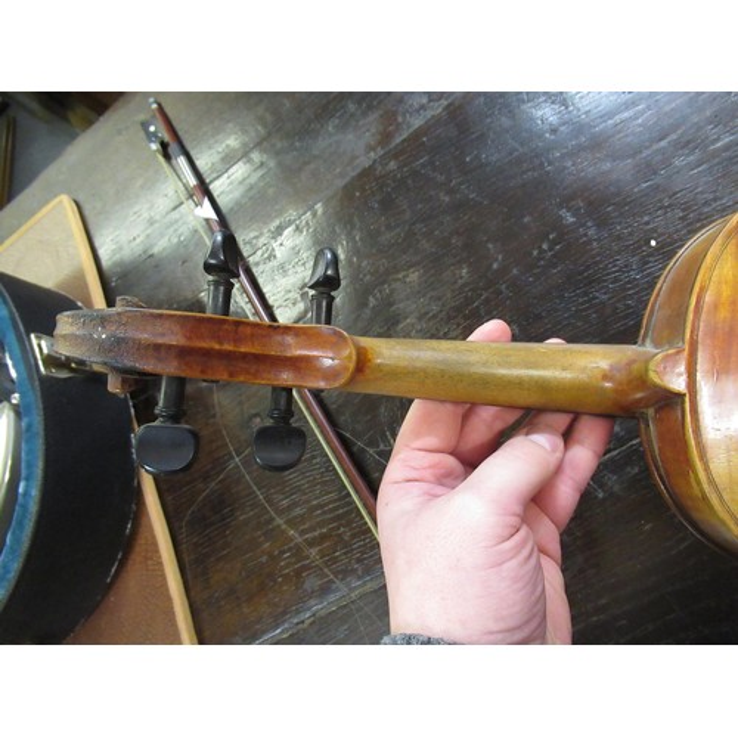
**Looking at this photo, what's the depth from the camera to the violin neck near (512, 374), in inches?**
11.5 in

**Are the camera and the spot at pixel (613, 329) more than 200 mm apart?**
yes

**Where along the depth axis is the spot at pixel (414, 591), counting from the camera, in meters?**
0.299 m

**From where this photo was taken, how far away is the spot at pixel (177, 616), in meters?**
0.415 m

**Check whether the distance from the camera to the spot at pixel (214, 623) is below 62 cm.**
yes

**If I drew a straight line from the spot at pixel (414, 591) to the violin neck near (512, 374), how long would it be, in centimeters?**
9.2 cm

